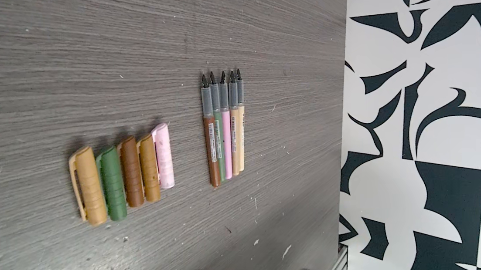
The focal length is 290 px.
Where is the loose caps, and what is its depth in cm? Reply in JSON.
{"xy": [119, 180], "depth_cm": 24.1}
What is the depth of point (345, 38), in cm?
70.1
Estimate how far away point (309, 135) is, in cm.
57.7
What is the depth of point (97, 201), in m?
0.226
